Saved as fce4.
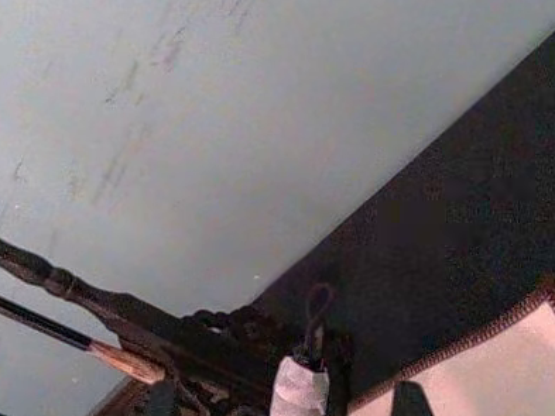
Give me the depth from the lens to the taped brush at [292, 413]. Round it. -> Estimated at 14 cm.
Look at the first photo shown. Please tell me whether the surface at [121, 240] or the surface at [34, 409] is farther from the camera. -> The surface at [34, 409], I'd say.
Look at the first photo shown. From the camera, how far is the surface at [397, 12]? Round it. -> I'd say 31 cm.
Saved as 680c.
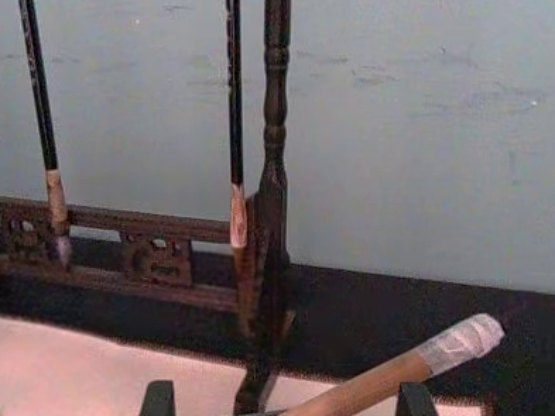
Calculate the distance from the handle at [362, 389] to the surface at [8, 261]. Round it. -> Estimated: 28 cm.
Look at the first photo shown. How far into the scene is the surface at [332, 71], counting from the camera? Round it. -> Around 34 cm.
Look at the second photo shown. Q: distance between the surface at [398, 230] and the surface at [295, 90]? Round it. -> roughly 15 cm
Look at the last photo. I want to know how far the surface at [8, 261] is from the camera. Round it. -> The depth is 38 cm.
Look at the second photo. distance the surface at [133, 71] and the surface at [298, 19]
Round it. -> Close to 15 cm.
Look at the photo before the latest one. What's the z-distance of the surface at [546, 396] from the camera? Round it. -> Roughly 20 cm from the viewpoint.
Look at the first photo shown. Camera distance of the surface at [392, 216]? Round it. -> Approximately 36 cm.
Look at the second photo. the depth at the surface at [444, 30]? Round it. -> I'd say 41 cm.
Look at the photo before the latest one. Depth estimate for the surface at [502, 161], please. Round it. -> Depth: 29 cm.
